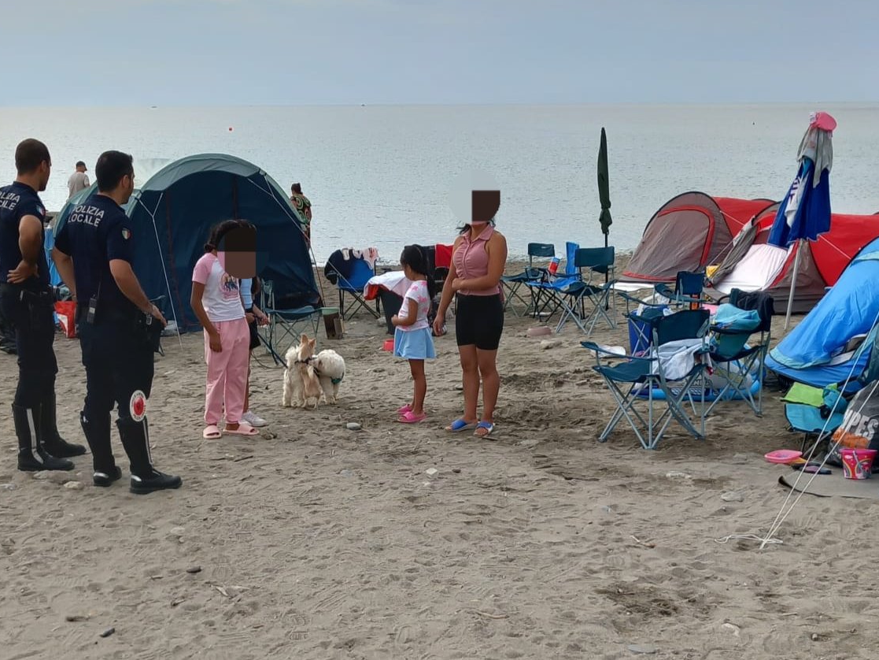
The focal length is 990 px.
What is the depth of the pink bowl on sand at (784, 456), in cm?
588.3
